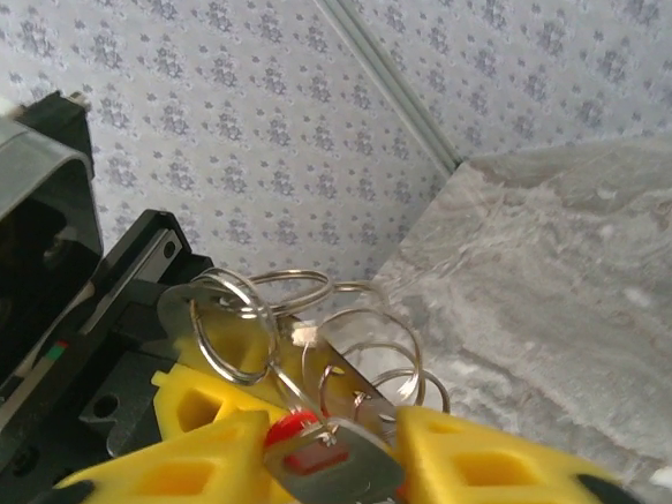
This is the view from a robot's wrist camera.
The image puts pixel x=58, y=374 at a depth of 11.4 cm.
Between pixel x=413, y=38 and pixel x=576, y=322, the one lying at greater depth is pixel x=413, y=38.
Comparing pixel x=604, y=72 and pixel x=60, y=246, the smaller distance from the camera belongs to pixel x=60, y=246.
